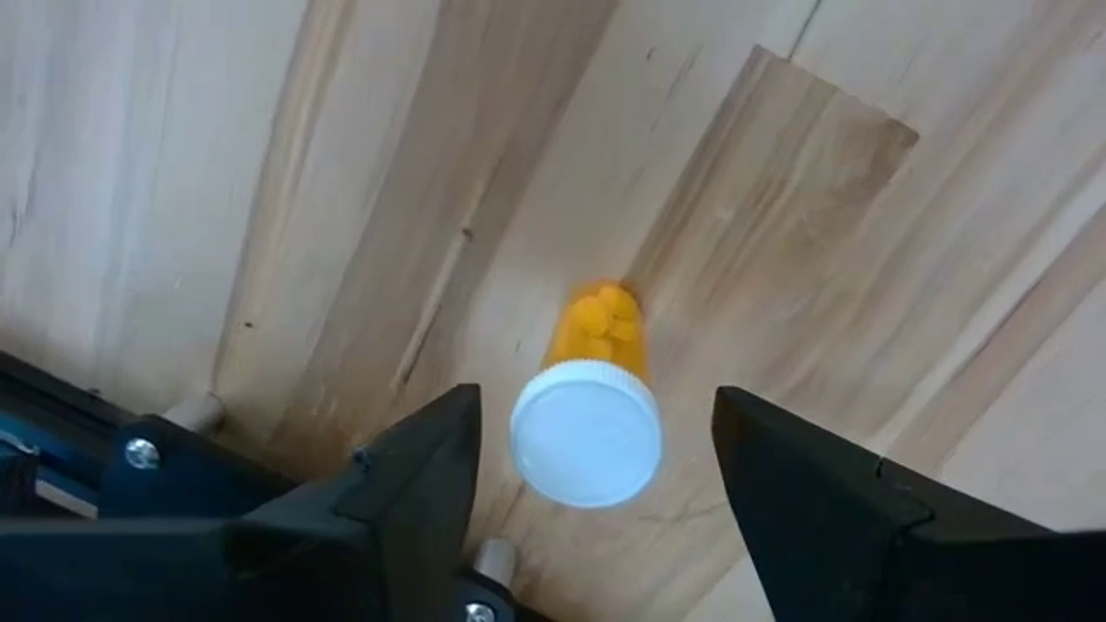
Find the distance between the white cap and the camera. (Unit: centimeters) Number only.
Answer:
10.9
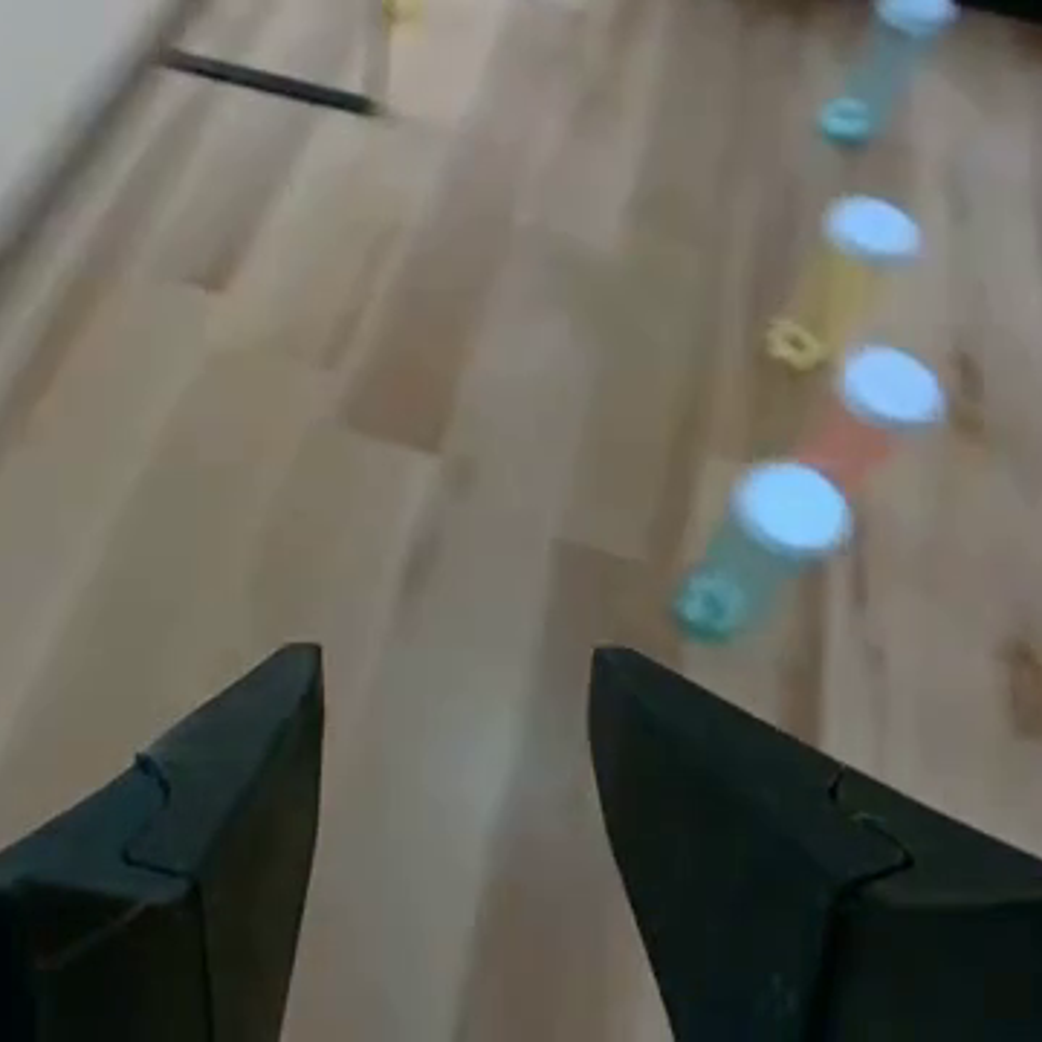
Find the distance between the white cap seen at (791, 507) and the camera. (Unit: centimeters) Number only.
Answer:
24.2
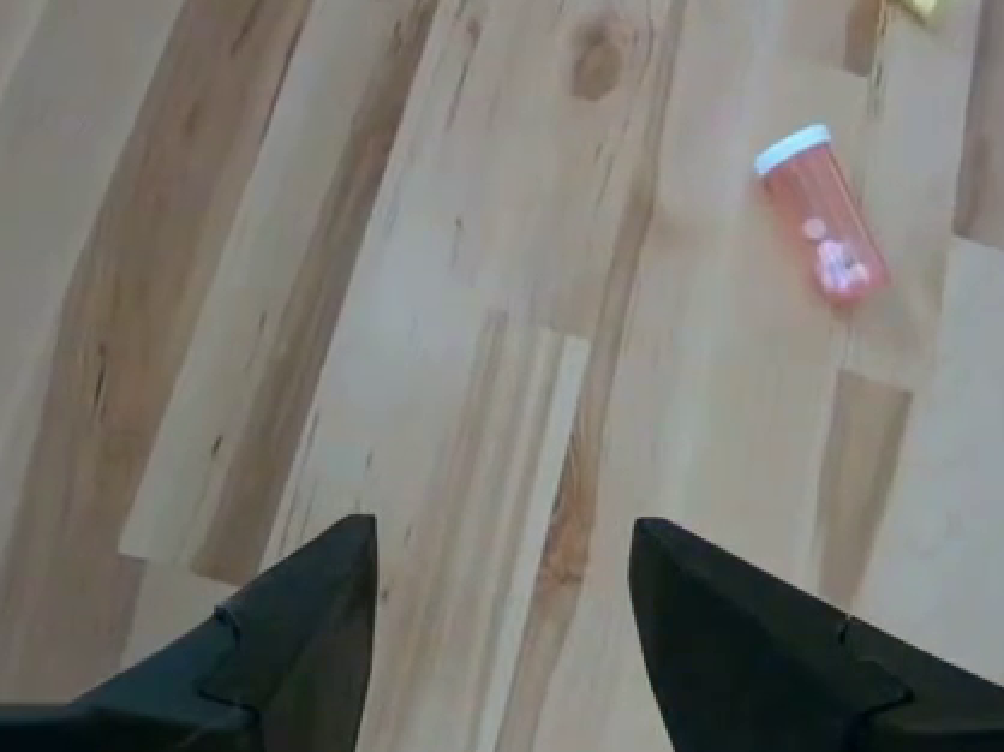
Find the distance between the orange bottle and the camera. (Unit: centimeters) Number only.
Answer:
30.7
